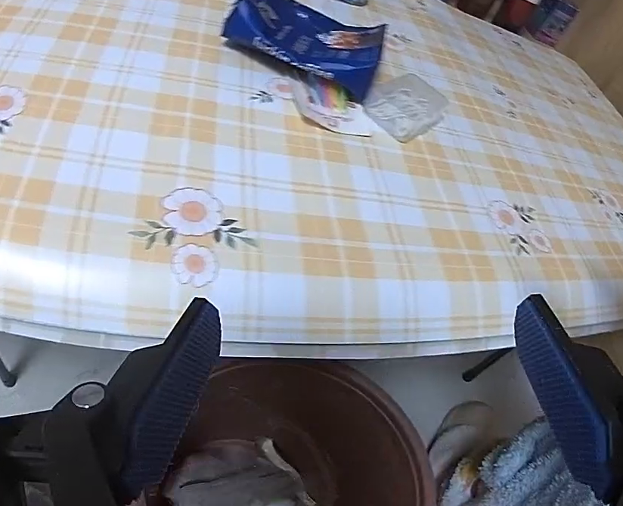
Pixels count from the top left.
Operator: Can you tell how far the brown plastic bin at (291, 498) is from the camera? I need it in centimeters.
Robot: 55.5
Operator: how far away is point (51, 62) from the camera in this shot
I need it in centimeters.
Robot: 31.3
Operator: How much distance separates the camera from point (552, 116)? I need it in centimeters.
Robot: 56.9
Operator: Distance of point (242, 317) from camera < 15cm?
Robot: Nope.
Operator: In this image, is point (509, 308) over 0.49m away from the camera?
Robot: Nope.
